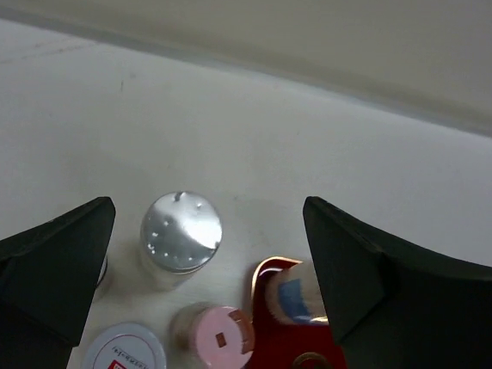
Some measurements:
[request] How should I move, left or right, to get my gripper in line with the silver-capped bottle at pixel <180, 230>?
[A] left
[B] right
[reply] [A]
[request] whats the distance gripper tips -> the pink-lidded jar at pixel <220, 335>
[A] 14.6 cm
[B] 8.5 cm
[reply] [A]
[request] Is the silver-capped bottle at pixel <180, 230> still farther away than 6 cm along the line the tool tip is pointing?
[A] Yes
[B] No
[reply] [B]
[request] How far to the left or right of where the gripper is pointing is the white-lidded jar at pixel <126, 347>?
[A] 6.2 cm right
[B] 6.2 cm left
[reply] [B]
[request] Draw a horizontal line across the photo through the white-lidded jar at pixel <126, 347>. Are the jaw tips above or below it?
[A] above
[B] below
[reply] [A]
